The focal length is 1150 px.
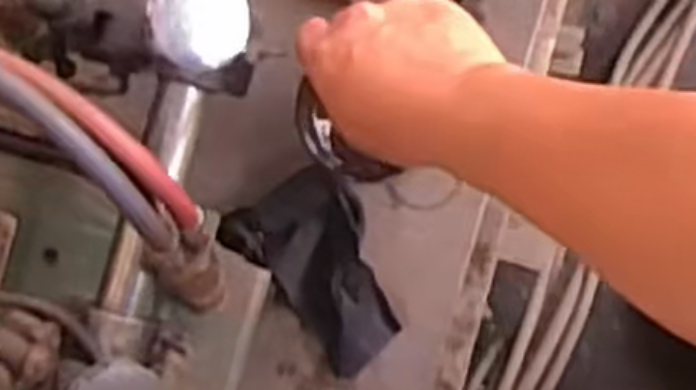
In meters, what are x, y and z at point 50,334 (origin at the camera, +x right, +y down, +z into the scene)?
(-0.150, 0.071, 0.572)

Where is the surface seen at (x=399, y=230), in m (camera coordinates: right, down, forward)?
(0.034, 0.025, 0.775)

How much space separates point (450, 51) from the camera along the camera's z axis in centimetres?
57.6

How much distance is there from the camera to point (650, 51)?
4.456 ft

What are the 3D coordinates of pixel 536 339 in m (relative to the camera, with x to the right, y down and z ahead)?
(0.183, 0.141, 1.113)

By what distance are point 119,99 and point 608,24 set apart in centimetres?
90.8

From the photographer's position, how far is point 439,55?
0.573 meters

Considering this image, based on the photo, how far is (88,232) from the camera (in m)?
0.695

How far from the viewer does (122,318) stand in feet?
2.005

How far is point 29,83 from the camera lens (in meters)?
0.511

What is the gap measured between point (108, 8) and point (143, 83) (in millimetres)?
46

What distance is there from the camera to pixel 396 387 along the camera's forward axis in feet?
2.521

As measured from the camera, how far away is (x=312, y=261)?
30.62 inches

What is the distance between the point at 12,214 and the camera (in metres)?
0.697
